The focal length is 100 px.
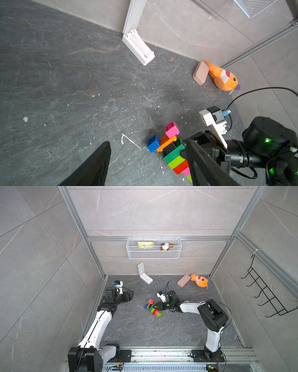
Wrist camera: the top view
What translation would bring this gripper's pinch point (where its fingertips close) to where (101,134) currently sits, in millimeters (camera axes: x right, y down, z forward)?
(-118, 56, 167)

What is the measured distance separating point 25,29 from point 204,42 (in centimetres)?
71.6

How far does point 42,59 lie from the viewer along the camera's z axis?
0.264 meters

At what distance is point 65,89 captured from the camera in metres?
0.263

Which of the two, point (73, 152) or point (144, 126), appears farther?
point (144, 126)

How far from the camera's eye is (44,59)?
0.875 feet

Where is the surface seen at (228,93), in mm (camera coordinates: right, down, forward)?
(550, 27, 712)

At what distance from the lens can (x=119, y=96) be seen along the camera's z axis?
32.3 centimetres

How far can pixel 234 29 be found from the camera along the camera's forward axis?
1.759 feet

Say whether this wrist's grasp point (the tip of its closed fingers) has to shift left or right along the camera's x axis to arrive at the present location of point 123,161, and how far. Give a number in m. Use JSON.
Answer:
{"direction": "left", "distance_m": 0.063}

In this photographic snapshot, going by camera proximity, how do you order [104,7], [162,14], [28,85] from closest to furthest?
[28,85], [104,7], [162,14]

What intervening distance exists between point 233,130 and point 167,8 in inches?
25.83

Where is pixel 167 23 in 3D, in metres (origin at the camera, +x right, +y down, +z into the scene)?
(0.083, -0.270, 0.460)

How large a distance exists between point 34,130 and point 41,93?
75mm

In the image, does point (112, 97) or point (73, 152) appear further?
point (112, 97)

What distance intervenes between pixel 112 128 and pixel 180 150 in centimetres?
18.8

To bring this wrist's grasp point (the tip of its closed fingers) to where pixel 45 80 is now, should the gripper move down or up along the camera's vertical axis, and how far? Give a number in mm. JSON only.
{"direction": "up", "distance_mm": 69}

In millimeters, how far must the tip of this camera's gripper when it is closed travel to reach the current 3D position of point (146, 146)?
235

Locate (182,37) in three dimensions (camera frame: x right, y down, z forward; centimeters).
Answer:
(17.4, -24.7, 53.6)

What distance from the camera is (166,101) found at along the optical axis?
1.346 feet

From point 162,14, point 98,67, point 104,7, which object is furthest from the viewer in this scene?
point 162,14

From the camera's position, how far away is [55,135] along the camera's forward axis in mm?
222

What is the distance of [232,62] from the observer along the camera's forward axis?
762mm

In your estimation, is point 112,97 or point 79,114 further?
point 112,97

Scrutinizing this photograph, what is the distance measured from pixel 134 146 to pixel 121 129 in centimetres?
5.8

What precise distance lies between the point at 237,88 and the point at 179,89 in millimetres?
402

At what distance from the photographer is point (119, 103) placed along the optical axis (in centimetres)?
31.7
